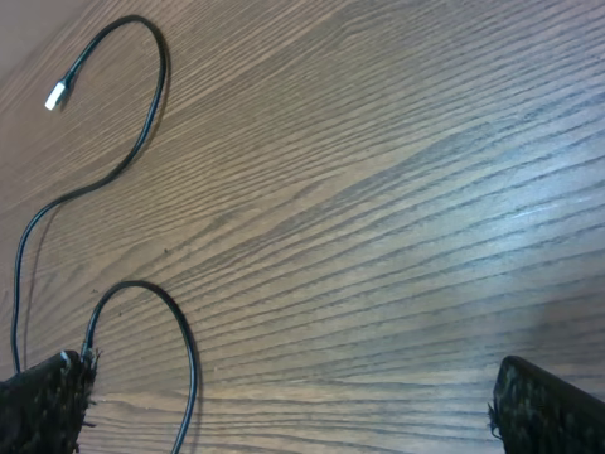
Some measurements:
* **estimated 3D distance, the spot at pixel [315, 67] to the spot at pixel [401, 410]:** 21.3 cm.
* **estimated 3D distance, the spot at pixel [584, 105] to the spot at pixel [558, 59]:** 2.6 cm.
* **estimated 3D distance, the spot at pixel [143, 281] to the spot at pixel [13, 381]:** 27.2 cm.
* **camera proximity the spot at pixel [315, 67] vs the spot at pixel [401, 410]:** The spot at pixel [401, 410].
